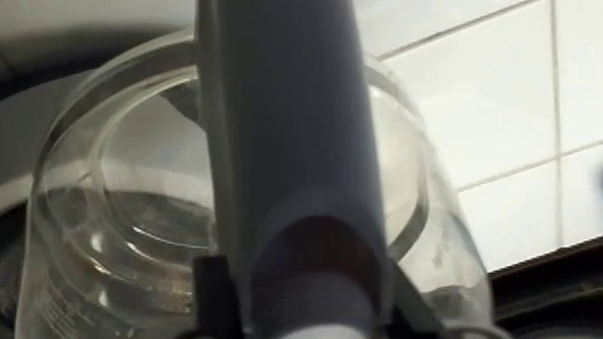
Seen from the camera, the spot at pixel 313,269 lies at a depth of 5.8 inches.
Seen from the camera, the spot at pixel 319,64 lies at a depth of 6.3 inches.
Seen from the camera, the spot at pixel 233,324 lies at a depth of 5.3 inches.
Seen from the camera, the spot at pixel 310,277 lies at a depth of 5.8 inches.
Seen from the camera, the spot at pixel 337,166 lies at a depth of 5.9 inches.
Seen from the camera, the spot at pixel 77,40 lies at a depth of 12.5 inches.
